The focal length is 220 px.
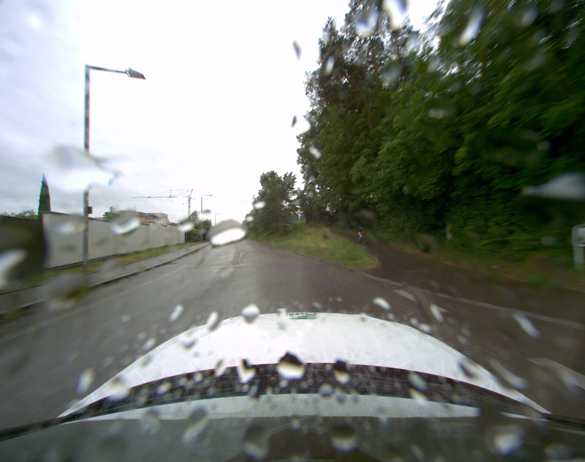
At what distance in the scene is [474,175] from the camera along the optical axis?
7500 mm

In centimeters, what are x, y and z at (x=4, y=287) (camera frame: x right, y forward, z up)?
(-798, 598, -155)

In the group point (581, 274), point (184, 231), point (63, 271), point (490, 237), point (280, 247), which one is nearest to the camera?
point (581, 274)

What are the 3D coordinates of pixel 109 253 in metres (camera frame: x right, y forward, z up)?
(-11.10, 12.99, -1.38)

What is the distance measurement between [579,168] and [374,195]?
971 cm

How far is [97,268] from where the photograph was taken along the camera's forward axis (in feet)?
29.6

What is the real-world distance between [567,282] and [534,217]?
6.13 feet

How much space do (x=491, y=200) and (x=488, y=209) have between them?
0.27 m

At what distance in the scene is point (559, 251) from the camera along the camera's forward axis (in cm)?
550

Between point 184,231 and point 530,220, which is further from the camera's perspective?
point 184,231

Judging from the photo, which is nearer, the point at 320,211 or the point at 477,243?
the point at 477,243

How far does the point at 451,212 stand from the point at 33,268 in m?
16.3

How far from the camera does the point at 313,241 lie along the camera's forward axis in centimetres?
1510

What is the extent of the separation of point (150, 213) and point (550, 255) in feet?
260

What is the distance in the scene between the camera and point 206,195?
37.9 metres

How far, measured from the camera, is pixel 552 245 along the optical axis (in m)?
5.64

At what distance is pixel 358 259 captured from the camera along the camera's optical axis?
8.71 metres

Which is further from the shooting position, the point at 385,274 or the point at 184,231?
the point at 184,231

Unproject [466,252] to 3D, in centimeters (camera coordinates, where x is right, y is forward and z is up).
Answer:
(601, 772, -81)

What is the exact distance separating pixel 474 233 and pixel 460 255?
972 mm

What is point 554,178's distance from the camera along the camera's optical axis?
216 inches

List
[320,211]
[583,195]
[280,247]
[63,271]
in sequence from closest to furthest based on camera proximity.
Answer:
[583,195], [63,271], [280,247], [320,211]

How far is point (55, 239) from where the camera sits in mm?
8554
